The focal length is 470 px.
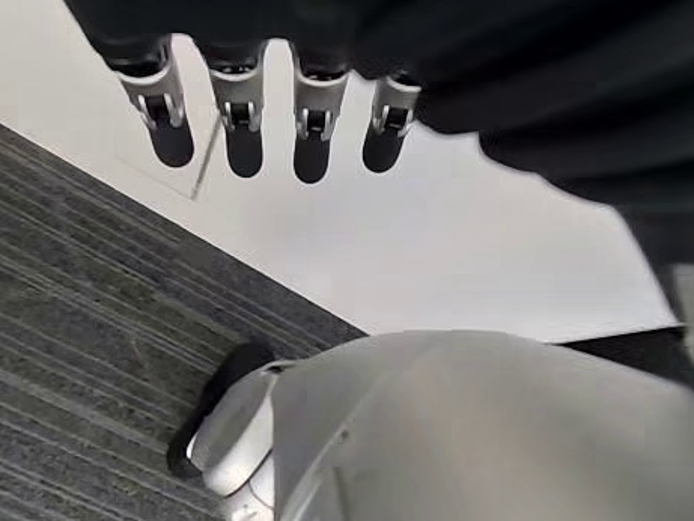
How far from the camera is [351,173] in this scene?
0.408m

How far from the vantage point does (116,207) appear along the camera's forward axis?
63.7cm

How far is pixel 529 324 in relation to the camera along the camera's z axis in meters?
0.517

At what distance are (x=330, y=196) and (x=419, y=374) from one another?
32.0cm

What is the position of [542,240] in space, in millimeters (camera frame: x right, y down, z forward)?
(155, -16, 387)

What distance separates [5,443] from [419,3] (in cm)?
65.1

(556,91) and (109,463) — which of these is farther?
(109,463)

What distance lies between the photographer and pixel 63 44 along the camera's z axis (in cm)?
41.0

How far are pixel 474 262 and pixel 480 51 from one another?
1.280 feet

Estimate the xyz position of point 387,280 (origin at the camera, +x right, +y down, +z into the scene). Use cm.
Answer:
(4.8, 2.4, 56.0)

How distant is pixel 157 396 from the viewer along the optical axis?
0.591m

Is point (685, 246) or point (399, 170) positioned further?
point (399, 170)

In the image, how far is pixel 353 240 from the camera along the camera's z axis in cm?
50.9

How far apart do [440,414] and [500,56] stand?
0.092m

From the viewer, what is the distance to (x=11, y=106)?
0.551 metres

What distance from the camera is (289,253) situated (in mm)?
600

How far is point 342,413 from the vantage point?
0.153 metres

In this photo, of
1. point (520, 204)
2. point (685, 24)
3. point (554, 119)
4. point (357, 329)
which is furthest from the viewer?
point (357, 329)

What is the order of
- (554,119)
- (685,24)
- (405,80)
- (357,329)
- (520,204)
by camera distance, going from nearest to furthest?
(685,24), (554,119), (405,80), (520,204), (357,329)

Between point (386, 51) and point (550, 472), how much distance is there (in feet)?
0.312

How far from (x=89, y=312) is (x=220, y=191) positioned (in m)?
0.242

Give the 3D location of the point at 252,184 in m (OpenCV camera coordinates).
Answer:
(-0.100, -0.080, 0.491)

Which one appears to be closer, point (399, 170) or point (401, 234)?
point (399, 170)
